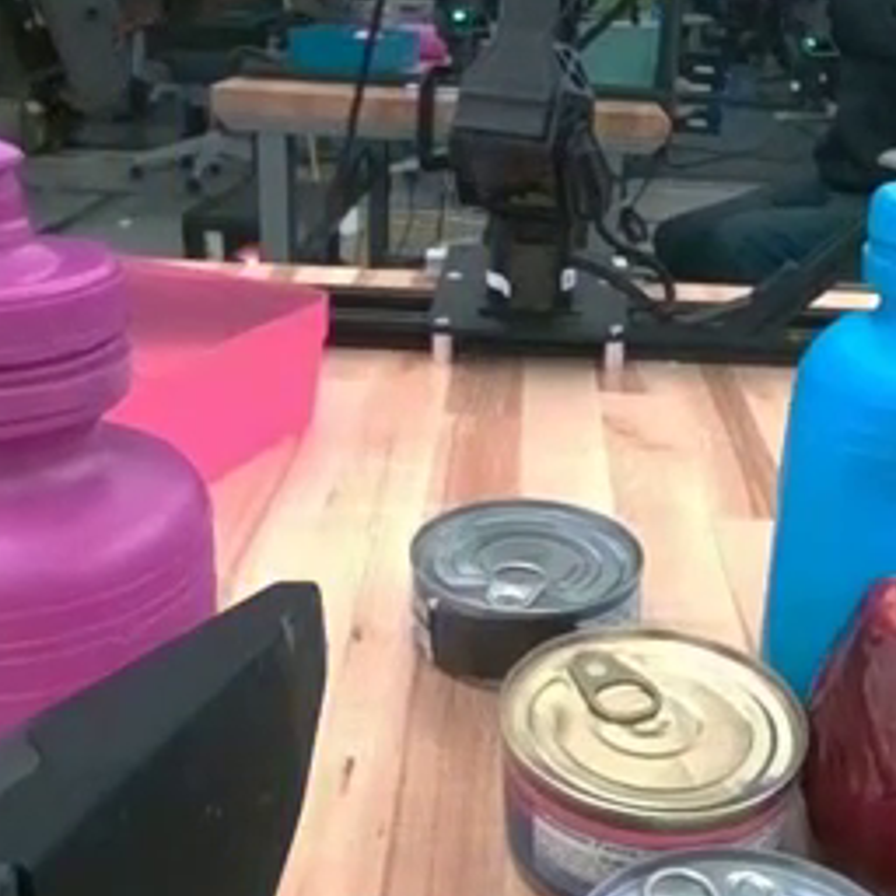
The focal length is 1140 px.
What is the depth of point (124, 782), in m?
0.067
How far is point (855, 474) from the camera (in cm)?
32.9
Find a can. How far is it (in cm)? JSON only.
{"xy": [649, 722], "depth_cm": 31.8}
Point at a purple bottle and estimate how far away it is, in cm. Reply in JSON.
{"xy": [12, 561], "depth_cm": 19.8}
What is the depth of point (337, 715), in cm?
37.6
